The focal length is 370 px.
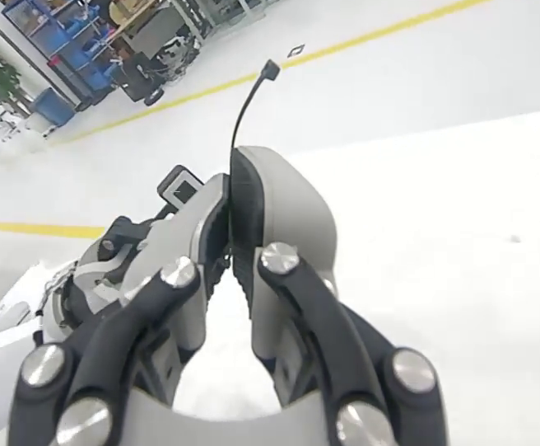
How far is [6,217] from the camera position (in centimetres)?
363.8

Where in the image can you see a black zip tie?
(268,70)

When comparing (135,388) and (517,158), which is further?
(517,158)

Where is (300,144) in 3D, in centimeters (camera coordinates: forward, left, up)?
(188.4, -14.1, 41.7)

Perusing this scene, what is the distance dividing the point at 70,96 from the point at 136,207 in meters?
3.580

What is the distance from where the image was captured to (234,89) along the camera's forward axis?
8.916 ft

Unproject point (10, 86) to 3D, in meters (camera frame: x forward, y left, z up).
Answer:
(4.523, 3.657, 1.917)

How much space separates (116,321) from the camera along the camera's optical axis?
7.7 cm

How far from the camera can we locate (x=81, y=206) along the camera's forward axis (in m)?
2.799

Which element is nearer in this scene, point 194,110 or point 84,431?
point 84,431

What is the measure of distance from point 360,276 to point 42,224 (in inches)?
128.85

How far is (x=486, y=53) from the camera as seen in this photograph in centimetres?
160.7

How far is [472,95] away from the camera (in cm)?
151.1

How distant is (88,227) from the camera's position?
8.164 feet

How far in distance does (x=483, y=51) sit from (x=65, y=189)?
3.339m

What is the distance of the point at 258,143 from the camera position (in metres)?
2.092

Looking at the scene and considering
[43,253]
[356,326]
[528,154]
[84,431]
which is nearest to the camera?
[84,431]
